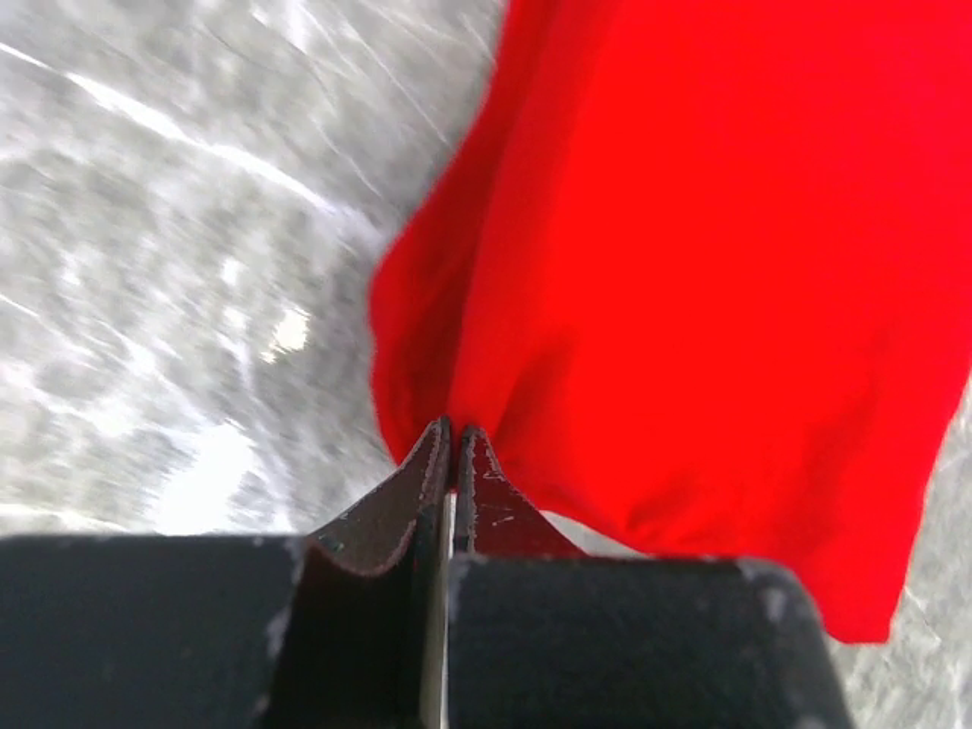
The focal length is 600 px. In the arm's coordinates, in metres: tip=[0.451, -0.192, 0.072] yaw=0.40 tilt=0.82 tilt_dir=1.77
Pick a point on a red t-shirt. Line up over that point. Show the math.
Red t-shirt: pixel (684, 272)
Where the gripper would land: (439, 413)
Offset right in the image ≈ 0.088 m
Offset up in the image ≈ 0.047 m
Image right, in the arm's axes = (cos(yaw), sin(yaw)) = (cos(0.40), sin(0.40)) = (0.921, 0.389)
Image up, in the arm's axes = (-sin(yaw), cos(yaw)) = (-0.389, 0.921)
Move = offset right · image right + offset up · image up = 0.088 · (0.921, 0.389) + 0.047 · (-0.389, 0.921) = (0.063, 0.078) m
New position = tip + move = (0.451, -0.192) + (0.063, 0.078) = (0.514, -0.114) m
Distance to move = √(0.063² + 0.078²) = 0.100 m
Lined up before moving (within 0.02 m)? 0.100 ≥ 0.02, so no
